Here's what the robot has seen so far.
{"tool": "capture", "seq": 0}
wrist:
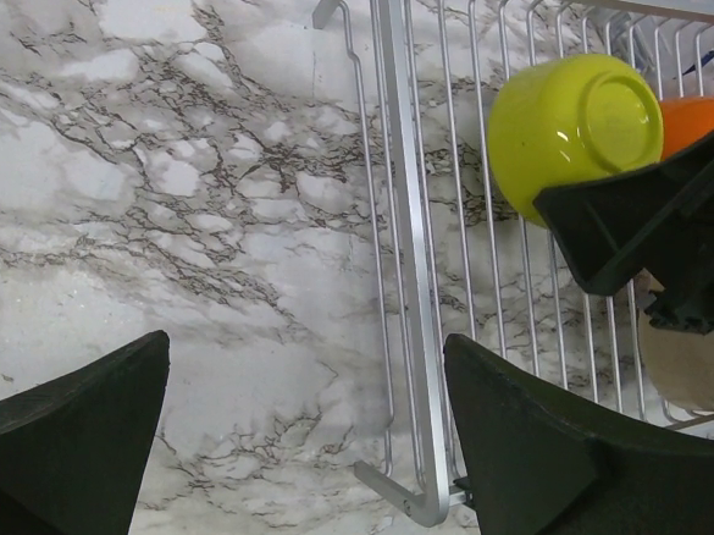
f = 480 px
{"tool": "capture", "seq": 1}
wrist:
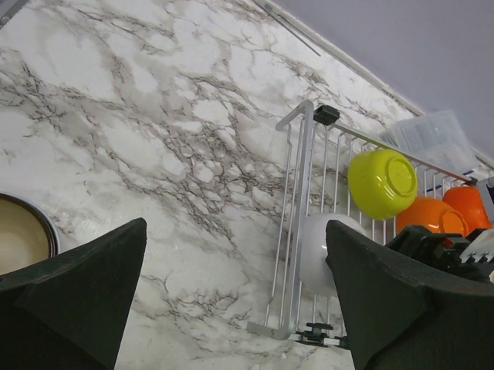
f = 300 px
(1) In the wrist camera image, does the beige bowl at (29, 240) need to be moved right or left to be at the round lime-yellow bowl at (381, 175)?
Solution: right
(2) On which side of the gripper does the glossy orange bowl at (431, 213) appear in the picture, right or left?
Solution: right
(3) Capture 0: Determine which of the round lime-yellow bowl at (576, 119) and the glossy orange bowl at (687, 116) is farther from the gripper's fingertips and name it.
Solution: glossy orange bowl
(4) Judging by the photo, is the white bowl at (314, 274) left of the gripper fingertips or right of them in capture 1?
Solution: right
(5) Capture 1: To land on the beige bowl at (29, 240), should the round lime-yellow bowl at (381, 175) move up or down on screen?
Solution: down
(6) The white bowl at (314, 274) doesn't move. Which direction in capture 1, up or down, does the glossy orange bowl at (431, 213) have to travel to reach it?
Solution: down
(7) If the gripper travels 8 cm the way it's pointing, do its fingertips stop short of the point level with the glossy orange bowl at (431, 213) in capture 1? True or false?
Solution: true
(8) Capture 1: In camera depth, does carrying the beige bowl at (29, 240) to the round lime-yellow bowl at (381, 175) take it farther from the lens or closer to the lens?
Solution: farther
